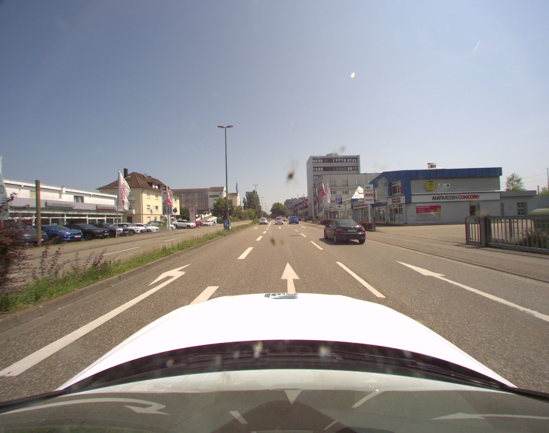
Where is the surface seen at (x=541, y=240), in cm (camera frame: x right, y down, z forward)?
(899, 84, 701)

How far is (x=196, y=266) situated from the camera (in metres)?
6.55

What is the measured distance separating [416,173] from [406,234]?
14.4 metres

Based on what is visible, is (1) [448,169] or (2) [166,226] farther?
(2) [166,226]

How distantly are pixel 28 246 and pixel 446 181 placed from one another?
1288 inches

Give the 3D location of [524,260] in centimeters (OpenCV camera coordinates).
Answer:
(720, 132, 602)

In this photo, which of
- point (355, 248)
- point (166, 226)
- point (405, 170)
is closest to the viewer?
point (355, 248)

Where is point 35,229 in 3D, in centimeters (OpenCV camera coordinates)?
(-390, 22, 329)

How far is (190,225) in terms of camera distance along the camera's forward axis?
135 feet

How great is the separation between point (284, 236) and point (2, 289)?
13993mm

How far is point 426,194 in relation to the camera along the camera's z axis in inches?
969

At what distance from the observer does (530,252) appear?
6993 mm

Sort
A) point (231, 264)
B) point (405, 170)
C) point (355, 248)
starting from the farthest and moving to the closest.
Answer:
point (405, 170) → point (355, 248) → point (231, 264)

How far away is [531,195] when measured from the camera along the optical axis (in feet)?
139

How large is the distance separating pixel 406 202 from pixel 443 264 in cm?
2115

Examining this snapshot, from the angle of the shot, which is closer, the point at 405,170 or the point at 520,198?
the point at 405,170

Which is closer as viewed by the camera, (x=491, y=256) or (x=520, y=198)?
(x=491, y=256)

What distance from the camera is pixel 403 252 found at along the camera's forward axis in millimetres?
8442

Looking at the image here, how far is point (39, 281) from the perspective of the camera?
3.78m

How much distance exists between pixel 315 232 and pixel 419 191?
14.8 metres

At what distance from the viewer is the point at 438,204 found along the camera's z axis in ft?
80.9

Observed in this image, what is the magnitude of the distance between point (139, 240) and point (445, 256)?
21.9 m

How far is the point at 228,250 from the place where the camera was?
9.84 meters
